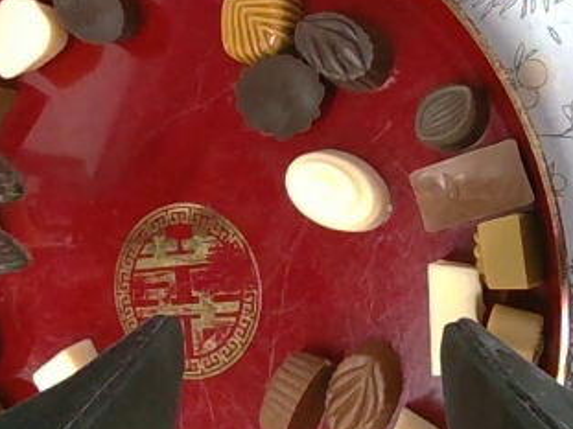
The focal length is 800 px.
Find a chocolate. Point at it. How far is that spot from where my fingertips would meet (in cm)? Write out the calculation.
Where the fingertips would meet: at (311, 337), depth ≈ 14.9 cm
Chocolate: at (277, 83), depth ≈ 27.8 cm
Forward = object depth − fingertip depth = 27.8 − 14.9 = 12.9 cm
Right of the fingertips ≈ -1.2 cm
Down from the fingertips ≈ -7.3 cm
Distance = √(forward² + right² + down²) = √(12.9² + (-1.2)² + (-7.3)²) = 14.9 cm
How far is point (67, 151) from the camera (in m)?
0.343
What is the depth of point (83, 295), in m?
0.341
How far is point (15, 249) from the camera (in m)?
0.247
